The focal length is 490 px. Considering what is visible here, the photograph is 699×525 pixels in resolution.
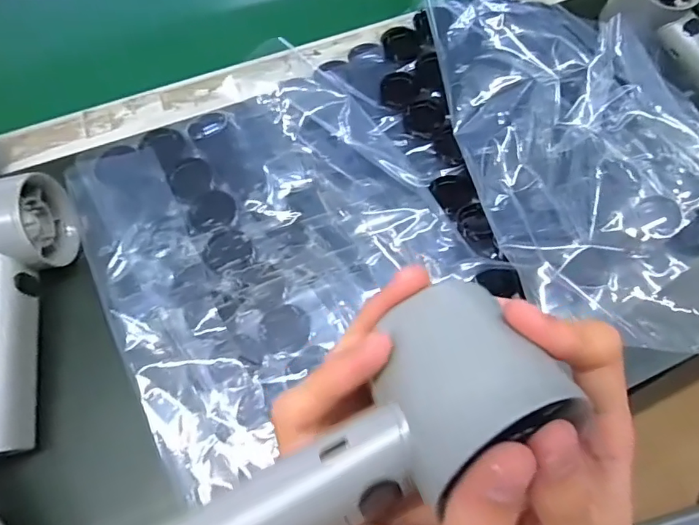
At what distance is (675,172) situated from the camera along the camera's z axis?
0.315 m

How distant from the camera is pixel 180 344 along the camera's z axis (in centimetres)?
30.3

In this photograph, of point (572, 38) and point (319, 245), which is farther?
point (572, 38)

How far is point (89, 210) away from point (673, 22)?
43.8cm

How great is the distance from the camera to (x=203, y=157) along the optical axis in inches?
13.81

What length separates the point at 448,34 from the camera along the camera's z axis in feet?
1.157

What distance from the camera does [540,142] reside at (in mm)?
318

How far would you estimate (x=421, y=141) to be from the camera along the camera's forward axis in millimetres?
348

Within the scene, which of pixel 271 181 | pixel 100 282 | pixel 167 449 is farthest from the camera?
pixel 271 181

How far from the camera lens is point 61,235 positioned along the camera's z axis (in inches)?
13.61

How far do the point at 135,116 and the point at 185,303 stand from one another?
0.172 metres

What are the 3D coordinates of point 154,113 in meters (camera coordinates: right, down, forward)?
(-0.145, -0.114, 0.394)

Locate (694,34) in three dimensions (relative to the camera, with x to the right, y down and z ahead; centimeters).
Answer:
(25.9, -17.2, 33.4)

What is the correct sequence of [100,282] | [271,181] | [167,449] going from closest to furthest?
[167,449], [100,282], [271,181]

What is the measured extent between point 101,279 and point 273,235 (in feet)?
0.332

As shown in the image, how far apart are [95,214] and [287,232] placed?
4.75 inches

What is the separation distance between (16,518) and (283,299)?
0.169 m

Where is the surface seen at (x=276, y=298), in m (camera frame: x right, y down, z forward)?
(-0.043, 0.022, 0.311)

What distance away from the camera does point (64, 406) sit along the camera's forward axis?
31.4 centimetres

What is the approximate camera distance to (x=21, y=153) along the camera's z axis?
38.7cm

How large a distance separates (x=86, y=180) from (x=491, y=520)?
0.322 meters

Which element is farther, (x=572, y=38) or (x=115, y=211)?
(x=572, y=38)

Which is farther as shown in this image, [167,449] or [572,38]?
[572,38]
